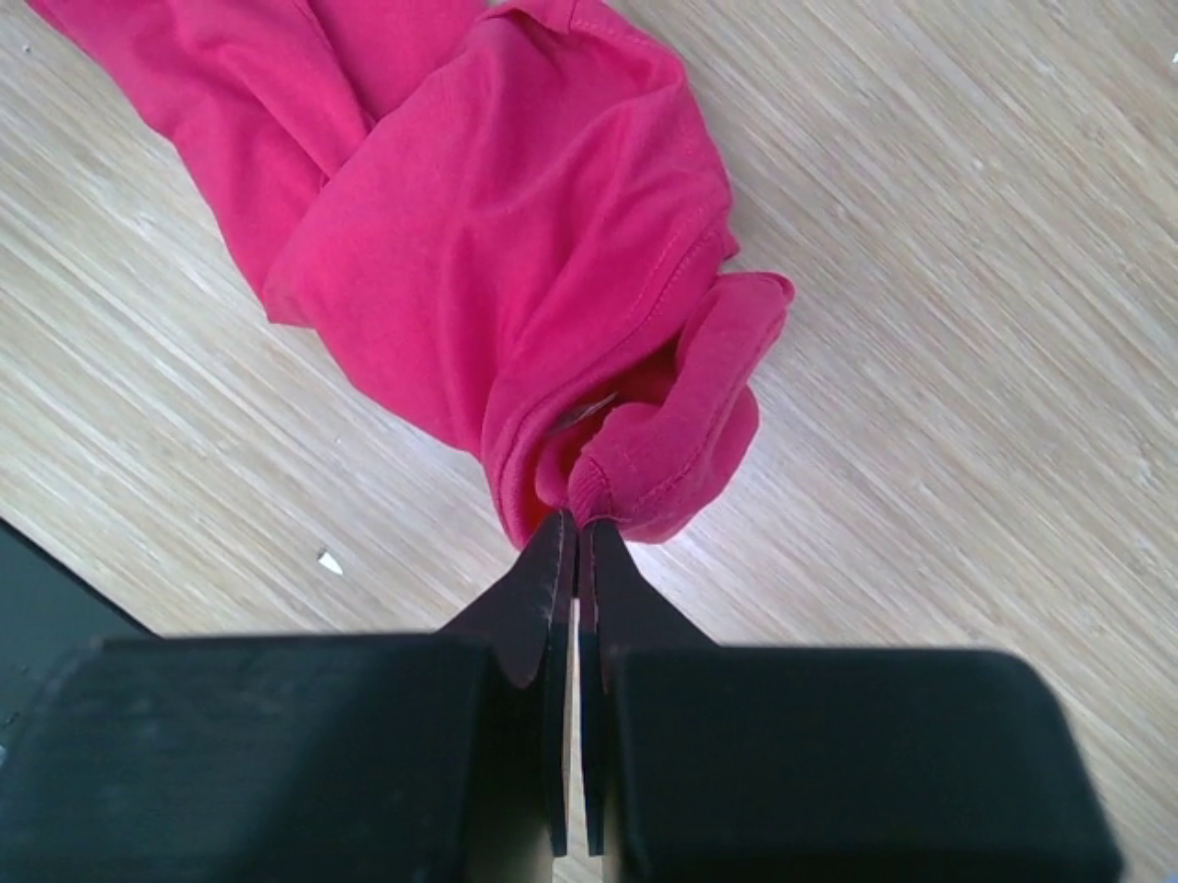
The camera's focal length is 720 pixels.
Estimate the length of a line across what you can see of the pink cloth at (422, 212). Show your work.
Physical span: about 17.9 cm
Edges: (280, 321), (651, 40)
Apparent span = sqrt((651 - 280)^2 + (321 - 40)^2) = 465 px
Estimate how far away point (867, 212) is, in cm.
29.9
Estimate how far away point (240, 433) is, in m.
0.338
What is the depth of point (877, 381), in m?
0.315
